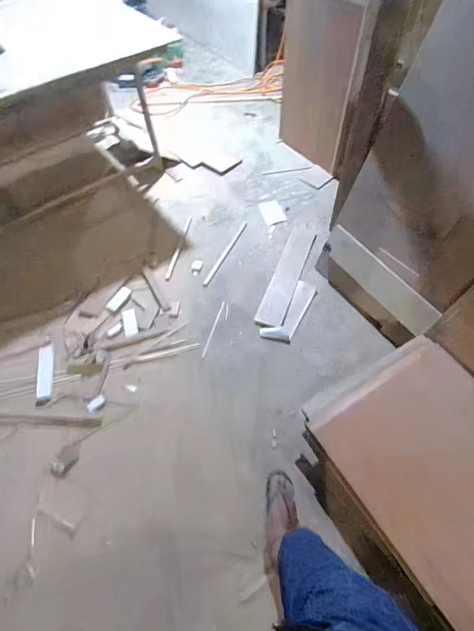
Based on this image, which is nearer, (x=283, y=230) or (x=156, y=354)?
(x=156, y=354)

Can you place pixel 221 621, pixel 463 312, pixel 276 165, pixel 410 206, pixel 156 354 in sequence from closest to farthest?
1. pixel 221 621
2. pixel 463 312
3. pixel 410 206
4. pixel 156 354
5. pixel 276 165

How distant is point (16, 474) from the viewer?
141.4 cm

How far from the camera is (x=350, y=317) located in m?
1.771

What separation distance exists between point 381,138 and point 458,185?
1.194 ft

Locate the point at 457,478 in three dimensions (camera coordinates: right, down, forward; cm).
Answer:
(88.7, 65.4, 141.7)

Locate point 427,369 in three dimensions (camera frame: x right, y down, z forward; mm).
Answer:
(809, 229, 1500)

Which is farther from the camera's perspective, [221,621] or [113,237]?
[113,237]

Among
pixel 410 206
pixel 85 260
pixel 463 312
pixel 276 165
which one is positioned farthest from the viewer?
pixel 276 165

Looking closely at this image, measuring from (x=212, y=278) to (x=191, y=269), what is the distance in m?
0.136

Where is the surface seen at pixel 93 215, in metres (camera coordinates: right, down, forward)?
(-0.858, -0.595, 2.103)

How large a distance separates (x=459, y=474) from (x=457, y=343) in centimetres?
52.1

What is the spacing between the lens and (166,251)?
2461 mm

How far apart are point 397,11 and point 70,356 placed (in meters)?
1.876

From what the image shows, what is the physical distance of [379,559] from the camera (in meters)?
1.196

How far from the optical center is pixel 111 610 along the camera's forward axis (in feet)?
4.135

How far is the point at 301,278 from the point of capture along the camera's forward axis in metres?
1.929

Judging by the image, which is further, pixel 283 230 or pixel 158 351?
pixel 283 230

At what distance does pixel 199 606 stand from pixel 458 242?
1.678 metres

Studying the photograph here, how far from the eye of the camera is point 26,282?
79.24 inches

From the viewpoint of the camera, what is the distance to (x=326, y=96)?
2055 mm

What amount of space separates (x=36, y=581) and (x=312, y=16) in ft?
9.078

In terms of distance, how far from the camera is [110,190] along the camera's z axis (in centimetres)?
215.2
